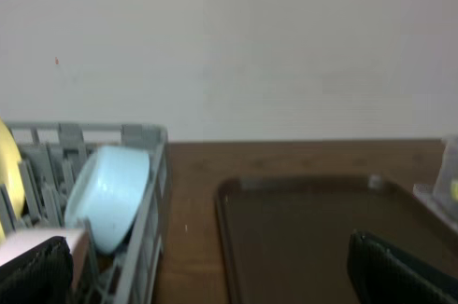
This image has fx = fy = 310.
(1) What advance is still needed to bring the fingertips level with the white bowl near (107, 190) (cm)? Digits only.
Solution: 16.6
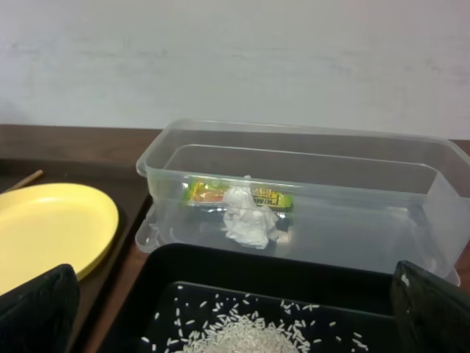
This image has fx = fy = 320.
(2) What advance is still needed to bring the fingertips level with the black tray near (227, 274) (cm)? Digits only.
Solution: 15.0
